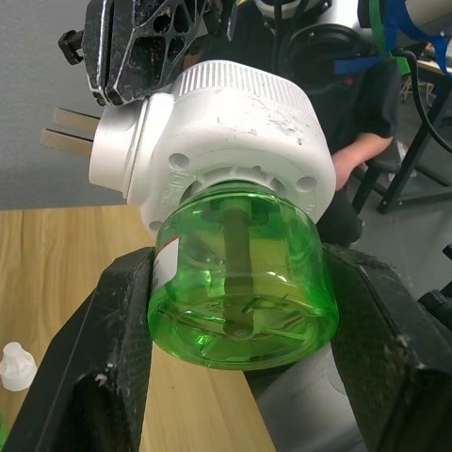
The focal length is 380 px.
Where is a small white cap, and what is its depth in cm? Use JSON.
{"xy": [17, 365], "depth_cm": 29.3}
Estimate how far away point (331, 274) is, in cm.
8.3
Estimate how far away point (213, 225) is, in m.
0.08
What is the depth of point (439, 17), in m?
0.24
